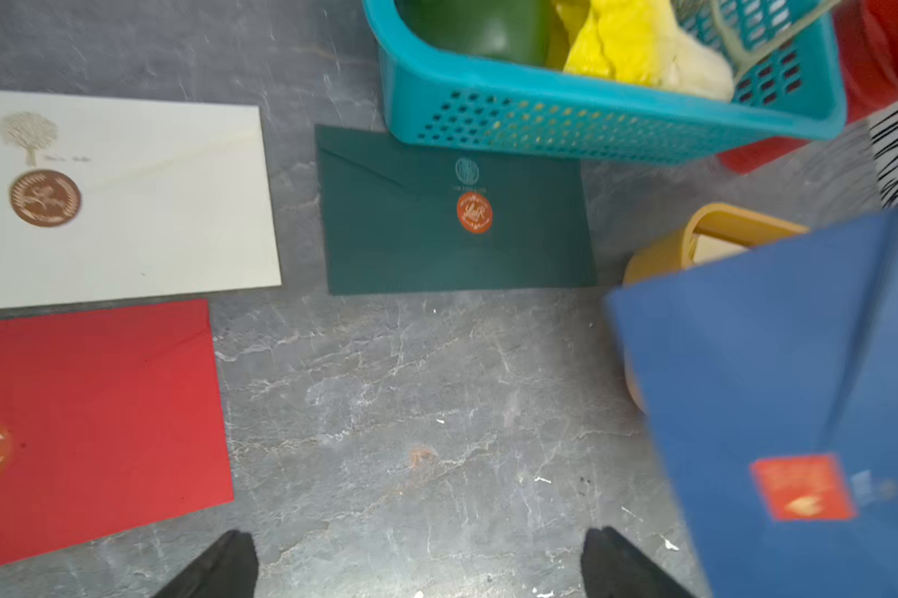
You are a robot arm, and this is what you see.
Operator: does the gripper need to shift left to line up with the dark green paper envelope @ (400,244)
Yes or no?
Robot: yes
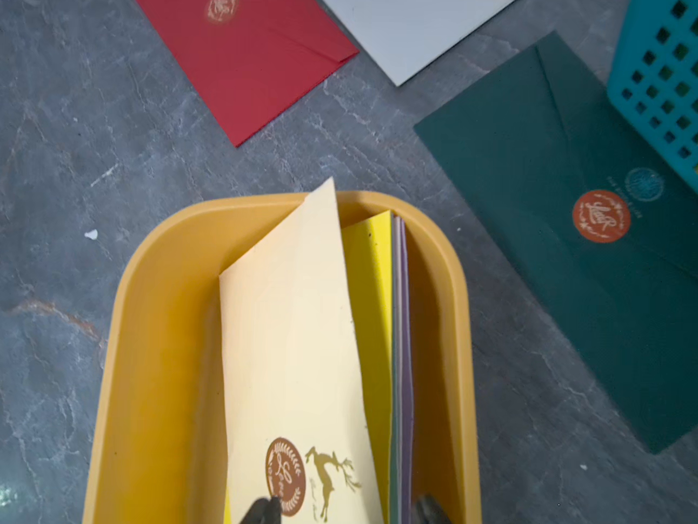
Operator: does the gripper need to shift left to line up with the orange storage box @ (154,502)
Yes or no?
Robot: yes
